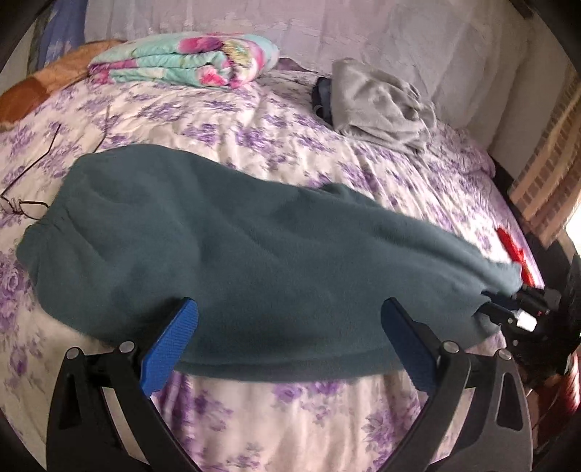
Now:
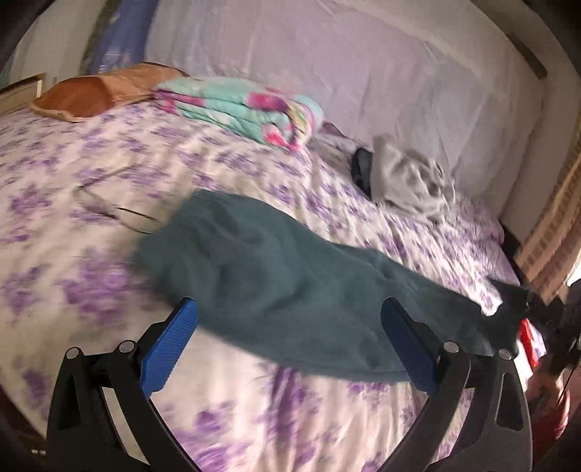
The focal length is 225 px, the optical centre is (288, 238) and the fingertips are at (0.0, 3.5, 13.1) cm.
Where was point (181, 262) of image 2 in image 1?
[48, 249]
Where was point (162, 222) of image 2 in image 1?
[48, 204]
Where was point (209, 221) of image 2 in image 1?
[84, 189]
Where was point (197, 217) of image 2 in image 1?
[73, 187]
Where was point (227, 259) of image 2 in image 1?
[106, 231]
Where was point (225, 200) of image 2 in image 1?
[104, 158]
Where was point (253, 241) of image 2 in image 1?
[137, 200]
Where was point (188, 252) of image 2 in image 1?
[61, 234]
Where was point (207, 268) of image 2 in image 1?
[84, 248]
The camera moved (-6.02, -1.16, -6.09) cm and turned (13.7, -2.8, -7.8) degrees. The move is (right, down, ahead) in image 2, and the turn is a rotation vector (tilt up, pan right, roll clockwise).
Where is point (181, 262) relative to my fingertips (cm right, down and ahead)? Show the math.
In image 1: (48, 249)
Lens distortion: too large to triangulate
Depth by eye ~ 13.6 cm
Right of the camera ~ -7.1 cm
Down from the camera ~ 1.6 cm
From the fingertips = (right, down, depth) - fingertips = (-7.1, 1.6, 13.6) - (0.0, 3.5, 13.1) = (-7.1, -1.9, 0.5) cm
Would the fingertips close on that exact spot? no
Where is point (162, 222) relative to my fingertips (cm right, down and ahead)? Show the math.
In image 1: (48, 204)
Lens distortion: too large to triangulate
Depth by eye ~ 18.0 cm
Right of the camera ~ -11.4 cm
Down from the camera ~ -1.5 cm
From the fingertips = (right, down, depth) - fingertips = (-11.4, -1.5, 18.0) - (0.0, 3.5, 13.1) = (-11.4, -5.0, 4.9) cm
Would the fingertips close on that exact spot? no
